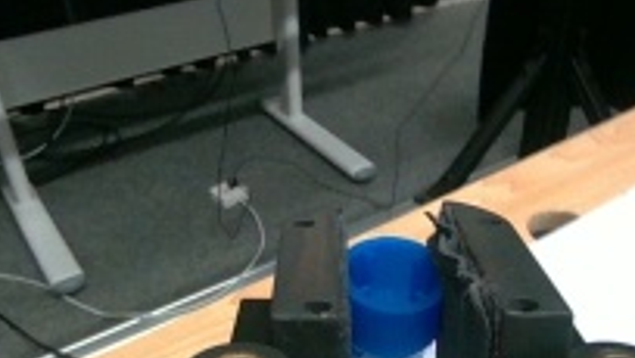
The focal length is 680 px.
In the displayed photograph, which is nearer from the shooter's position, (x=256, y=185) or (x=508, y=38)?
(x=508, y=38)

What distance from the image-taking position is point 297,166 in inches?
69.88

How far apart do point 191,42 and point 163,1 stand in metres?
0.377

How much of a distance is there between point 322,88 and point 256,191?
2.039ft

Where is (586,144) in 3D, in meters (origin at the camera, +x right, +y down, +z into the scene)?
(0.239, -0.030, 0.600)

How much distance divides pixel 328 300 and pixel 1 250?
1606 millimetres

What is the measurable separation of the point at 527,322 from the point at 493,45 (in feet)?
5.152

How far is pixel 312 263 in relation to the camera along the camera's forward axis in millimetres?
84

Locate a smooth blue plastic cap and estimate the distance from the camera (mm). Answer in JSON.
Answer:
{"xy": [393, 306], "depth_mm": 88}

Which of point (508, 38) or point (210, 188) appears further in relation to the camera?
point (210, 188)

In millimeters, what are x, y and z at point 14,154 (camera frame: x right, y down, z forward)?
(-691, -55, 1559)

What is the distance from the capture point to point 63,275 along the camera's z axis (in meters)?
1.378

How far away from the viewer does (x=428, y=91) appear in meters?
2.128

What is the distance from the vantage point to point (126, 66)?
5.471 ft

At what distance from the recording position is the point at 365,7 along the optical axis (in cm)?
253.2

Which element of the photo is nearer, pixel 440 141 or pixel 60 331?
pixel 60 331

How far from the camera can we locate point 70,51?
157.4cm

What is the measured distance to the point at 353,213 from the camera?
5.164 ft
